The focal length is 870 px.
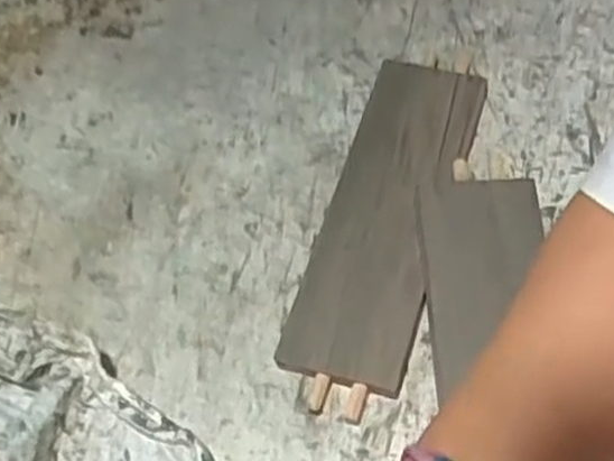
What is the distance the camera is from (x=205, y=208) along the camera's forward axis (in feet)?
1.72

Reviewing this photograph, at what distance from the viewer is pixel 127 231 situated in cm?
52.4

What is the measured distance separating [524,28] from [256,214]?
0.699 ft

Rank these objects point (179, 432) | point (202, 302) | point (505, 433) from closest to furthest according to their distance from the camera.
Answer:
point (505, 433)
point (179, 432)
point (202, 302)

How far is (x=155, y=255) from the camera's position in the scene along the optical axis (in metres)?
0.52

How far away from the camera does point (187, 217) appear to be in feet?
1.72

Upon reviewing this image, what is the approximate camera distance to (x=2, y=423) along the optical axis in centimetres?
45.4

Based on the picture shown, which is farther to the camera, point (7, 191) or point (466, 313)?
point (7, 191)

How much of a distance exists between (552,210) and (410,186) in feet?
0.28

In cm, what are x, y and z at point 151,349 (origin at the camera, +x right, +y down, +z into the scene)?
(-8.4, 6.5, 48.3)

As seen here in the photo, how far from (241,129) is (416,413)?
0.22 meters

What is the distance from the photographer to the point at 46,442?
44.7 centimetres

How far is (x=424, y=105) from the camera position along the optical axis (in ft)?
1.72

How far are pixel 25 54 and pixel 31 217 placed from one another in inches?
5.33

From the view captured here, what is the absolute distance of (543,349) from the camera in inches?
10.96

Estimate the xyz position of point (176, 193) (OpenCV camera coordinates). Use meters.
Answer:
(-0.078, -0.022, 0.533)

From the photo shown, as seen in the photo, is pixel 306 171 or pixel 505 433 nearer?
pixel 505 433

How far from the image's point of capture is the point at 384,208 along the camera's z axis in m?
0.52

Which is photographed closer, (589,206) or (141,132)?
(589,206)

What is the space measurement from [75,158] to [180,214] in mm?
86

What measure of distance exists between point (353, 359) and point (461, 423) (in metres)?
0.19

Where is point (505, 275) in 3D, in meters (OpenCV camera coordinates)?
(0.107, 0.024, 0.458)

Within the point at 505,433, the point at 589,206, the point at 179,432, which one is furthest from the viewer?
the point at 179,432
